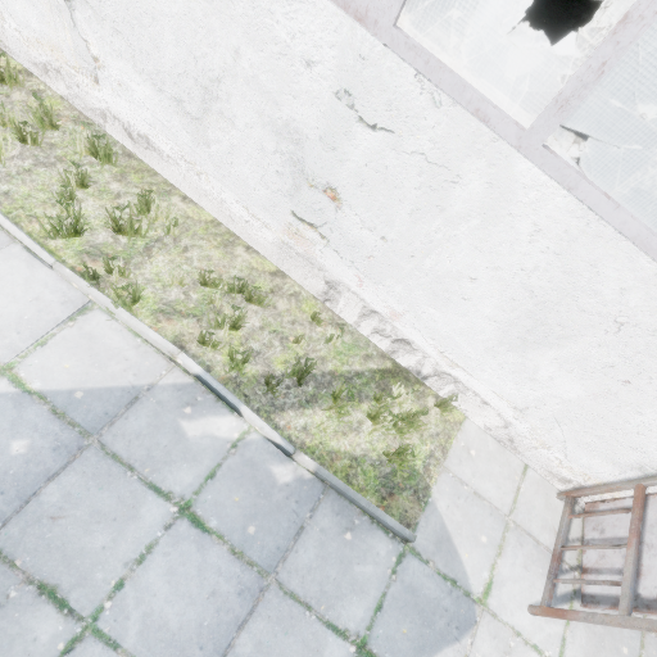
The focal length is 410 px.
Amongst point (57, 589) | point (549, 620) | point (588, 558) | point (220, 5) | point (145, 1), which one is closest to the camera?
point (57, 589)

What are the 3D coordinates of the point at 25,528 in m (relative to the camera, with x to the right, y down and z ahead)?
(-2.36, 1.56, 3.08)

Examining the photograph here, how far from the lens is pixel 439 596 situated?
393 centimetres

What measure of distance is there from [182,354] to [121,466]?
1155 mm

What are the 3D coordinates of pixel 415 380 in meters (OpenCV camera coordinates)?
(1.08, 0.67, 5.10)

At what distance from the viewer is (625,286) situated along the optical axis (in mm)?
3152

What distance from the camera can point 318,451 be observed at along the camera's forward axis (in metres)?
4.23

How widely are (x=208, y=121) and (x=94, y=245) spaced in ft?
5.86

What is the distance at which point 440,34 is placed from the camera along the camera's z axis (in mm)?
9077

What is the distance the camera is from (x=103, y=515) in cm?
330

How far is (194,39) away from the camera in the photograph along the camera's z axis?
3.80m

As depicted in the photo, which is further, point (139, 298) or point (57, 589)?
point (139, 298)

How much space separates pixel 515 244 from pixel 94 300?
13.0ft

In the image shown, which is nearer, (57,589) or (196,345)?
(57,589)

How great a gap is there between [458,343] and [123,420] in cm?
342

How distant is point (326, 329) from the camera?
501 centimetres

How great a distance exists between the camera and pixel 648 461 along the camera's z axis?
160 inches

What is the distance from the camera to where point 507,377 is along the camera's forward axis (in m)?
4.35

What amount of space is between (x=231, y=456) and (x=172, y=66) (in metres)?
3.79

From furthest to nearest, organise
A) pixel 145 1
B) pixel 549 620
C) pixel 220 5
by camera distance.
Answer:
pixel 549 620, pixel 145 1, pixel 220 5

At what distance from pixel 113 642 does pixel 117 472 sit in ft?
4.13

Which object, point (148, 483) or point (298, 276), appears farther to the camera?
point (298, 276)

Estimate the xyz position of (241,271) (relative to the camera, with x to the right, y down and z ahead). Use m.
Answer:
(-1.04, -0.67, 4.99)
